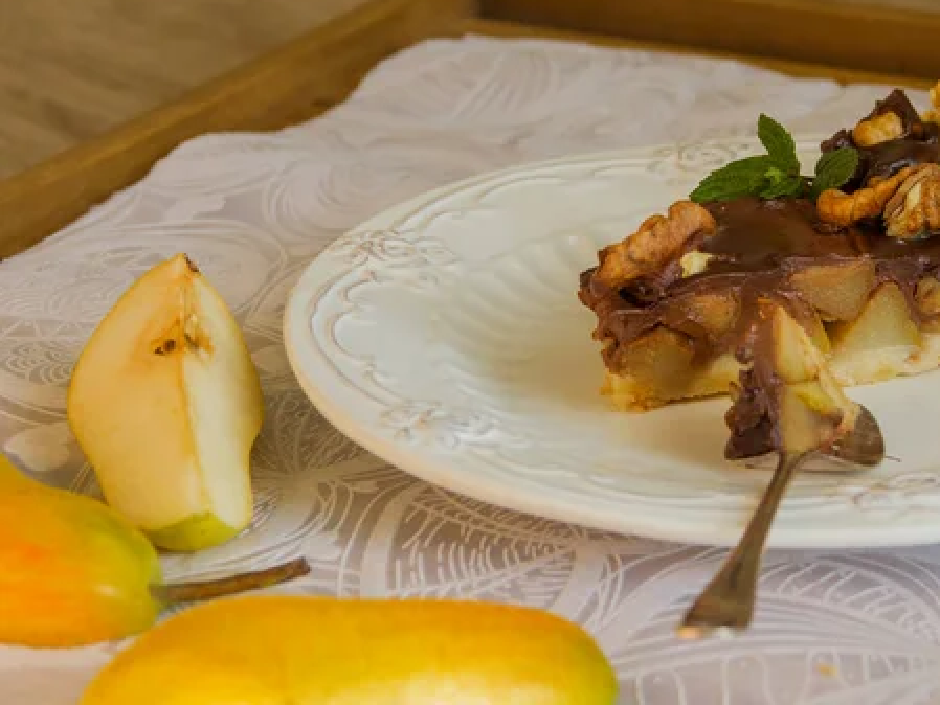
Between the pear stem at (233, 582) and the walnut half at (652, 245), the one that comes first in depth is the pear stem.
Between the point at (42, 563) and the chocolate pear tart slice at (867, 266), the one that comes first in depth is the point at (42, 563).
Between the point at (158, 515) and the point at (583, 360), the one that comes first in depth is the point at (158, 515).
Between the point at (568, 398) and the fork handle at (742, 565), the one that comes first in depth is the fork handle at (742, 565).
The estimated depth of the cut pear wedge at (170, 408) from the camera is 51 centimetres.
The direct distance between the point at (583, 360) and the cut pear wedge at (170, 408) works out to 11 centimetres.
